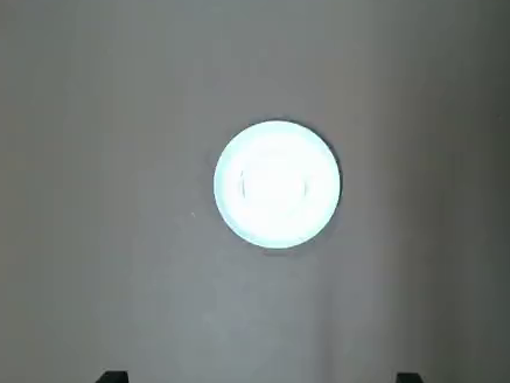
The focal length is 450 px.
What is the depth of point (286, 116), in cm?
67.4
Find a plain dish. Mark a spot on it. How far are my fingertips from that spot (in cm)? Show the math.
Where the fingertips would meet: pixel (265, 379), depth ≈ 15.6 cm
Plain dish: pixel (277, 185), depth ≈ 68.0 cm
Forward = object depth - fingertip depth = 68.0 - 15.6 = 52.4 cm
Right of the fingertips ≈ -1.0 cm
Down from the fingertips ≈ -12.2 cm
Total distance = √(forward² + right² + down²) = √(52.4² + (-1.0)² + (-12.2)²) = 53.8 cm
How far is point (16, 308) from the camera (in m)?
0.72
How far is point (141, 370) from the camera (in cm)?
72.0
